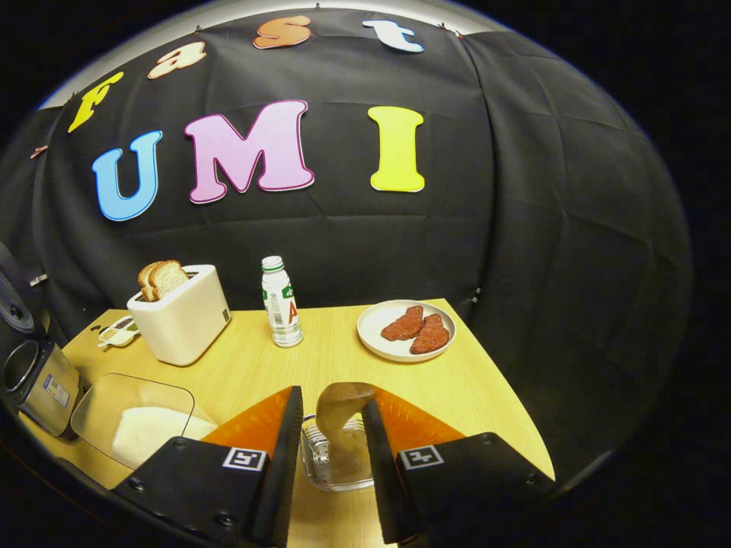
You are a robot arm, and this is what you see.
Is the yellow wooden table at x=489, y=395 nearer than 19 centimetres to the camera or not? (yes/no)
No
Depth-wise, the plate at x=375, y=335 or the bottle at x=280, y=305: which comes first?
The bottle
How far is the plate at x=375, y=335 from pixel x=486, y=244? No need to be exact.
About 59 centimetres
